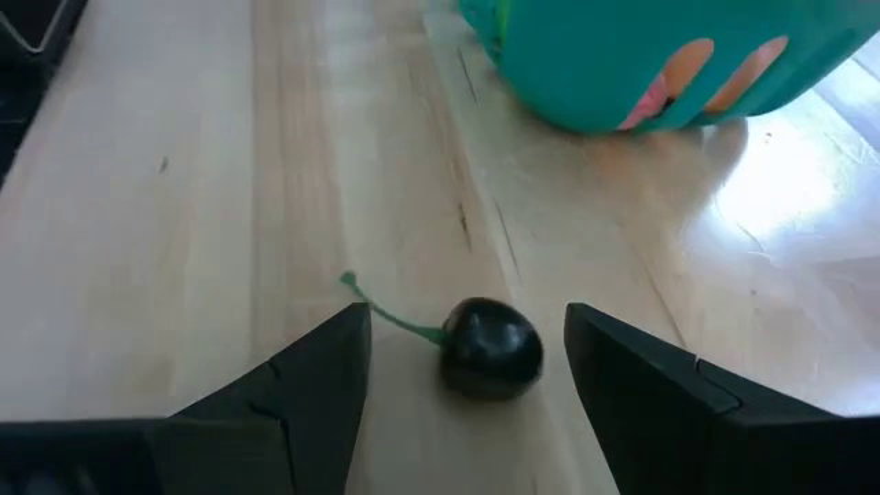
How far is the dark cherry near 490,348 from my fingertips?
Answer:
roughly 1.1 centimetres
